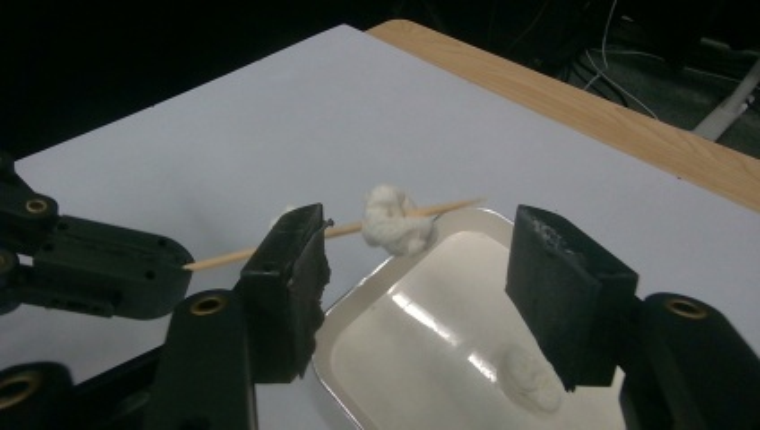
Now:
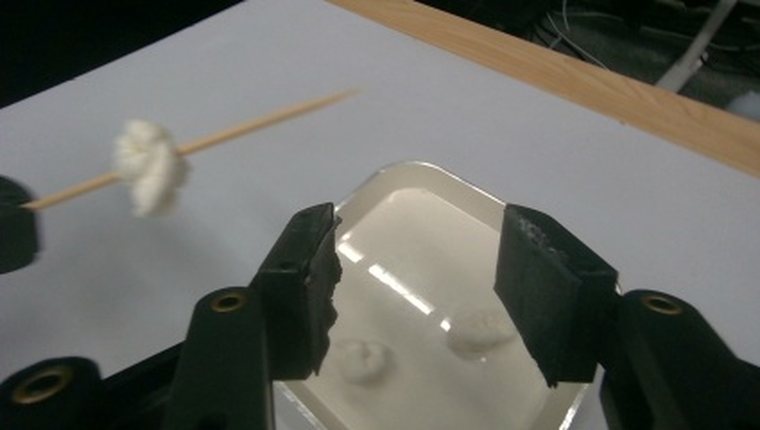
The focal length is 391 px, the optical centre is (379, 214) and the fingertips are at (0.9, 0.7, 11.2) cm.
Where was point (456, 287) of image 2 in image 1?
[497, 324]
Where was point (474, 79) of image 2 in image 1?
[527, 126]
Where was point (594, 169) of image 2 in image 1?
[650, 223]
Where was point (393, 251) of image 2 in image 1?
[441, 292]
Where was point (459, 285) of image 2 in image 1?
[501, 322]
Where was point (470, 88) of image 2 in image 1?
[524, 135]
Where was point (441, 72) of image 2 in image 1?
[496, 117]
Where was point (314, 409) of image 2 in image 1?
out of view
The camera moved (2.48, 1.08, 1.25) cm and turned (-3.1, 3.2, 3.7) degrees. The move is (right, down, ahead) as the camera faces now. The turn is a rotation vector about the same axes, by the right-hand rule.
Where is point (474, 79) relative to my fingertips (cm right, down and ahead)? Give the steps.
In image 1: (527, 126)
Lens distortion: small
Without the rotation = (527, 126) rotated by (3.1, -3.2, -3.7) degrees = (498, 97)
Parallax in x = 498 − 474 = 24 px
Pixels from centre = 498 − 379 = 119 px
Depth = (focal length × move right − pixels from centre × move ahead) / parallax = (391 × 2.48 − 119 × 1.25) / 24 = (969.68 − 148.75) / 24 = 820.93 / 24 = 34.2 cm
Right of the camera = (x − centre x) × depth / focal length = (474 − 379) × 34.2 / 391 = 8.3 cm
Down from the camera = (y − centre y) × depth / focal length = (79 − 214) × 34.2 / 391 = -11.8 cm
Offset = (right, down, depth) − fingertips = (8.3, -11.8, 34.2) − (0.9, 0.7, 11.2) = (7.4, -12.5, 23.0) cm
Between the fingers? no
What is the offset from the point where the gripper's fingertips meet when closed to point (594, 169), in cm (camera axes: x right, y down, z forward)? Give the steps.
In image 1: (650, 223)
Lens distortion: small
Without the rotation = (650, 223) rotated by (3.1, -3.2, -3.7) degrees = (619, 186)
Parallax in x = 619 − 594 = 25 px
Pixels from centre = 619 − 379 = 240 px
Depth = (focal length × move right − pixels from centre × move ahead) / parallax = (391 × 2.48 − 240 × 1.25) / 25 = (969.68 − 300) / 25 = 669.68 / 25 = 26.8 cm
Right of the camera = (x − centre x) × depth / focal length = (594 − 379) × 26.8 / 391 = 14.7 cm
Down from the camera = (y − centre y) × depth / focal length = (169 − 214) × 26.8 / 391 = -3.1 cm
Offset = (right, down, depth) − fingertips = (14.7, -3.1, 26.8) − (0.9, 0.7, 11.2) = (13.8, -3.8, 15.6) cm
Between the fingers? no
